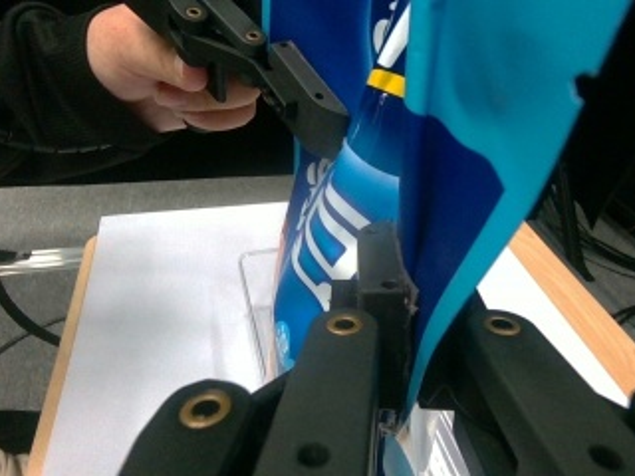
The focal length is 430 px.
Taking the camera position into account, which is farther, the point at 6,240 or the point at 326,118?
the point at 6,240

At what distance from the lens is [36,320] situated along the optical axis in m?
1.21

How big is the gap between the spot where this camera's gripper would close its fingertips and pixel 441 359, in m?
0.04

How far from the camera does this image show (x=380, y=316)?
0.256 feet

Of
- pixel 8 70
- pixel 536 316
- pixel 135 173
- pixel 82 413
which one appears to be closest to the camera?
pixel 8 70

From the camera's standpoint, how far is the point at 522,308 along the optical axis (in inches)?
18.40

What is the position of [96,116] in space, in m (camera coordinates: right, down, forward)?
(-0.119, -0.066, 0.244)

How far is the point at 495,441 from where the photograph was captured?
0.06 m

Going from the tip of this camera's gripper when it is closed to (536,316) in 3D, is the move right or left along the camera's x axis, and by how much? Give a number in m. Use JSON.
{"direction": "right", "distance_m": 0.225}

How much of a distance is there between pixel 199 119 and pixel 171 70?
0.05 meters

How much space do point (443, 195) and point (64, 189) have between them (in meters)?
1.85

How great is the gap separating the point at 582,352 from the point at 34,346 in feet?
4.14

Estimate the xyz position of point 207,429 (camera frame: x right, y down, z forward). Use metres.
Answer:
(-0.014, 0.024, 0.055)

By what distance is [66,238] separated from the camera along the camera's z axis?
144.2 cm

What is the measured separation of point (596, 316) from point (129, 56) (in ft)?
1.73

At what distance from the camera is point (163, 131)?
262 mm

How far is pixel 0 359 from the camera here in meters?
1.14

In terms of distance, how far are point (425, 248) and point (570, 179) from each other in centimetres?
168.1

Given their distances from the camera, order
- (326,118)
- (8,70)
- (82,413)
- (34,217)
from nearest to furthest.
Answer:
(326,118) < (8,70) < (82,413) < (34,217)

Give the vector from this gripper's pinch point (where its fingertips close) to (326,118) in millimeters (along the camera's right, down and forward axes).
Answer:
(-15, -50, 37)

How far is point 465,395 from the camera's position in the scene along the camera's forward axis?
73 millimetres

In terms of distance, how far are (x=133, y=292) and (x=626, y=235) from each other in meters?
1.66

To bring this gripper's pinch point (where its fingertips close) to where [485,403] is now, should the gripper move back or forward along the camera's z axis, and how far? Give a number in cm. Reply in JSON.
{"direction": "back", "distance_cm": 4.5}

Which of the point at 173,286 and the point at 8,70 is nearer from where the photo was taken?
the point at 8,70

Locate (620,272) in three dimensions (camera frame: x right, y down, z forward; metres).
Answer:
(1.023, 0.117, 1.364)

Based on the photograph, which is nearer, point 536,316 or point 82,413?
point 82,413

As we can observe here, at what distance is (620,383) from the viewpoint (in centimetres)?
41.2
